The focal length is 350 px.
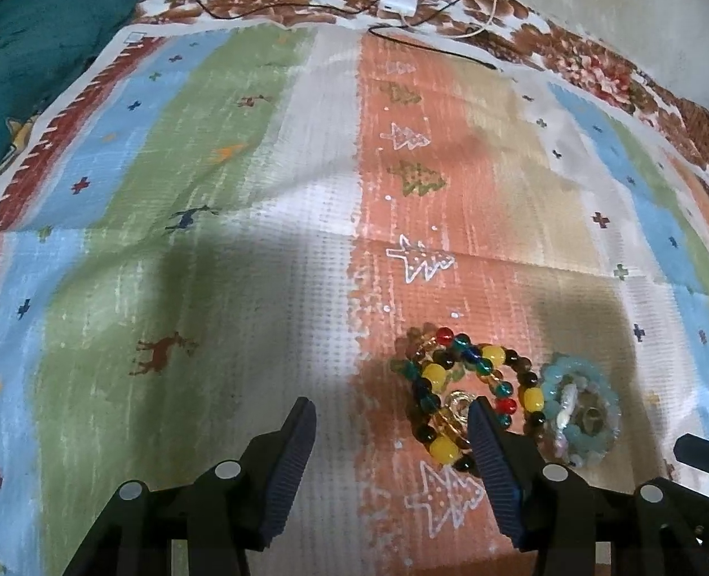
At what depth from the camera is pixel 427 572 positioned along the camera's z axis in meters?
0.117

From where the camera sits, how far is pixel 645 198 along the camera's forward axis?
321 mm

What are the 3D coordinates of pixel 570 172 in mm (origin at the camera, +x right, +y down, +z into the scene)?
(228, -132, 309)

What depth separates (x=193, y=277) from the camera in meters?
0.180

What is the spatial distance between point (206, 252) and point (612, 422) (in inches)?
10.92

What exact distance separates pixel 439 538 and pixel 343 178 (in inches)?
8.50

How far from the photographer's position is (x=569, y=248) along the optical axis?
0.790 ft

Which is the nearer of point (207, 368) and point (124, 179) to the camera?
point (207, 368)

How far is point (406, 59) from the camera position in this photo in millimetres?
360

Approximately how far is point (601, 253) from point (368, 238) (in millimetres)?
207

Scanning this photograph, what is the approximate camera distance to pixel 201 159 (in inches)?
9.12

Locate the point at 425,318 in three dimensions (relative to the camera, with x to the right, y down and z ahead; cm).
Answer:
(4.0, 1.7, 19.1)

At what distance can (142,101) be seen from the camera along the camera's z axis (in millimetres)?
271

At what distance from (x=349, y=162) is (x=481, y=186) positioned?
10.5 cm

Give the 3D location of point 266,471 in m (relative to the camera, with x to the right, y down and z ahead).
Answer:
(-0.023, 0.046, 0.077)

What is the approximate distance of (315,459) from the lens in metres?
0.144

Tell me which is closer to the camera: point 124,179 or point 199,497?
point 199,497

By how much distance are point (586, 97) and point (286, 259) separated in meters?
0.643

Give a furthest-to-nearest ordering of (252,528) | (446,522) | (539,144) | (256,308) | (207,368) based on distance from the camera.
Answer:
(539,144), (256,308), (207,368), (446,522), (252,528)

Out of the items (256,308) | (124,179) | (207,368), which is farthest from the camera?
(124,179)

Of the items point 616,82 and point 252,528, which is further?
point 616,82

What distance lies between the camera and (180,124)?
0.253 meters

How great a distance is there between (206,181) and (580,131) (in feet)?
1.507
